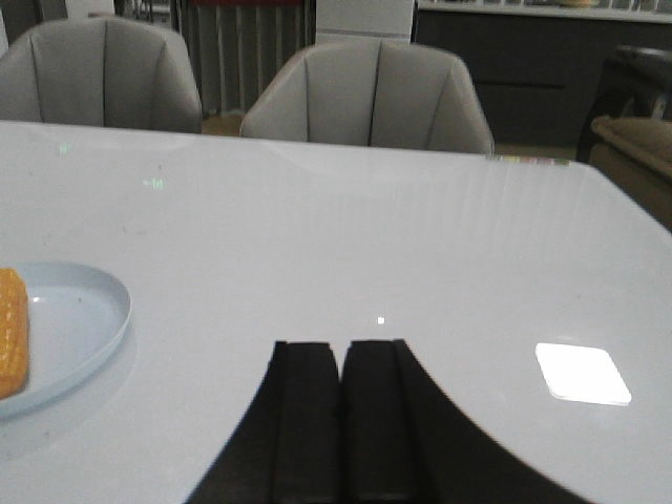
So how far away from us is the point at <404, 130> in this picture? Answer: 103.0 cm.
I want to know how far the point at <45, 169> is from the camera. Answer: 72.2 cm.
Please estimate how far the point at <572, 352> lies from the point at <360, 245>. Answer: 23.3 cm.
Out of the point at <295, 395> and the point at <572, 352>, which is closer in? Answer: The point at <295, 395>.
